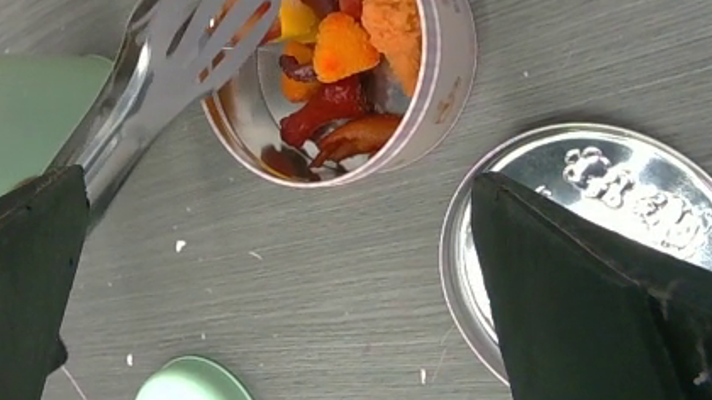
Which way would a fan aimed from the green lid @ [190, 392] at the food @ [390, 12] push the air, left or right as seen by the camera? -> right
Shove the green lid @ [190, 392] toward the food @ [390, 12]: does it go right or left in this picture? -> right
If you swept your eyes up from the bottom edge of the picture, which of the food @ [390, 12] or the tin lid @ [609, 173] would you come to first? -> the tin lid
